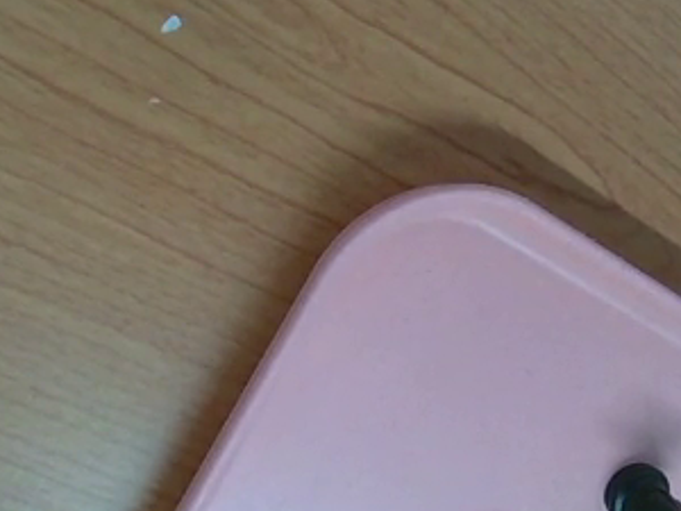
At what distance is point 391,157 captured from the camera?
0.639ft

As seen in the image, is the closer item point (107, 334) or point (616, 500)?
point (107, 334)

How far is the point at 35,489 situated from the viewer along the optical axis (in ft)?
0.630

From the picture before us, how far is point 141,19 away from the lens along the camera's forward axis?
0.173m

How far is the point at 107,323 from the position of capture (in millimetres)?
187

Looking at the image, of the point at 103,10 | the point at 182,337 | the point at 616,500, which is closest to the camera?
the point at 103,10

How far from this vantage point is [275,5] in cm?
18.0

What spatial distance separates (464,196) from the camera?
189 millimetres

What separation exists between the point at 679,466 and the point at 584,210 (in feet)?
0.267

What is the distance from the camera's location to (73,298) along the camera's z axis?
183mm

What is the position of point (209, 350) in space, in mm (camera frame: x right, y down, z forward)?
(-29, 21, 195)

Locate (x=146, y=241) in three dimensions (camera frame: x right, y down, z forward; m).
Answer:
(-0.040, -0.003, 0.185)

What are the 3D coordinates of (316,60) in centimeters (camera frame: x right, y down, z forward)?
(-0.5, -3.9, 18.5)

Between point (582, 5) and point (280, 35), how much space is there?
0.217 feet

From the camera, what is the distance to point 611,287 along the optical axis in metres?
0.212

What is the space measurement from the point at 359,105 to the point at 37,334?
0.270 ft

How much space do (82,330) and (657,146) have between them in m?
0.137

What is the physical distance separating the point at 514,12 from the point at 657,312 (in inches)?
3.13

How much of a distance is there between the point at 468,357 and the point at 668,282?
0.056 metres

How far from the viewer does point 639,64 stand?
20.5cm

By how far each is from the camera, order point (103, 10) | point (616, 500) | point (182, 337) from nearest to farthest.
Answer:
point (103, 10) < point (182, 337) < point (616, 500)

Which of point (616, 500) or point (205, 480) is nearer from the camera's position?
point (205, 480)

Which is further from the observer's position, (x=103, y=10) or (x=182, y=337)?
(x=182, y=337)
